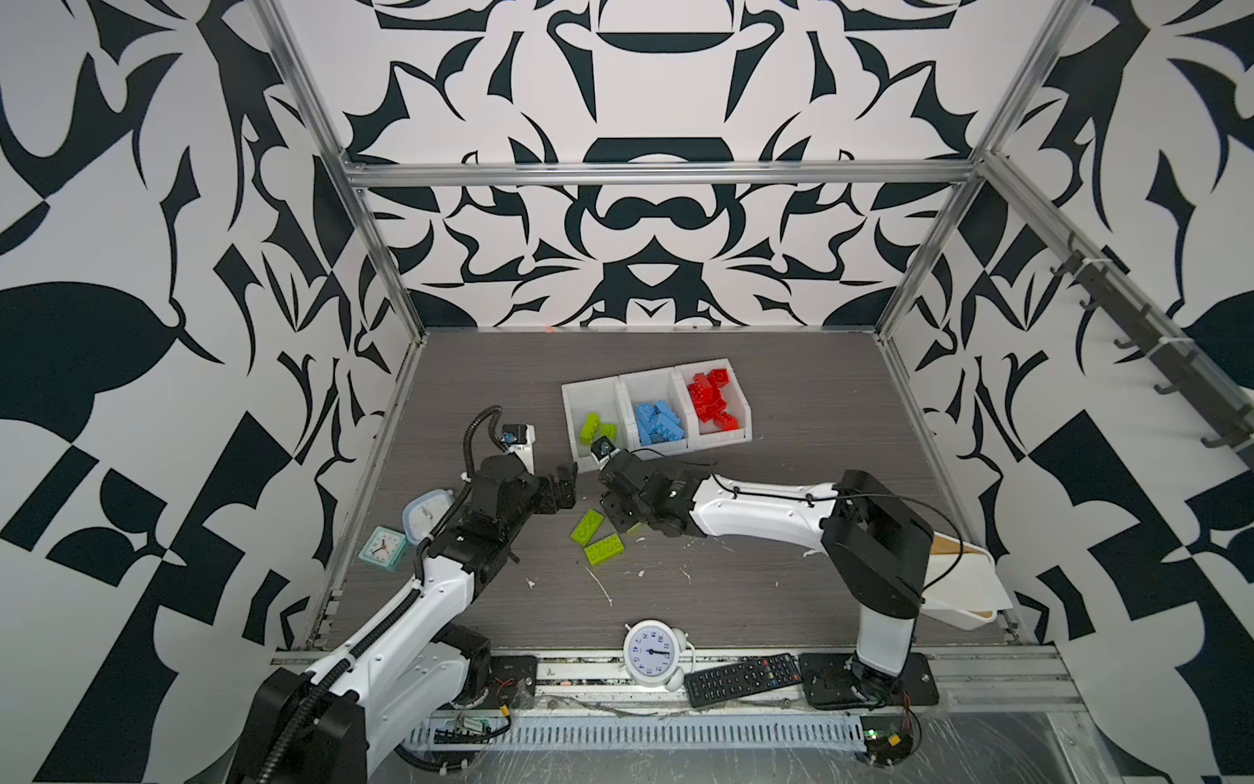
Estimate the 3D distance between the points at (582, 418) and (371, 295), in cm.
52.7
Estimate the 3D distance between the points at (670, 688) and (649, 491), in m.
0.322
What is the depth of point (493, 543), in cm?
62.0
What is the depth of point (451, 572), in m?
0.567
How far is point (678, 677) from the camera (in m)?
0.747
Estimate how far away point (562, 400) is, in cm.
100.9
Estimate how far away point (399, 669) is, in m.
0.491
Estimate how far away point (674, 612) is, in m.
0.825
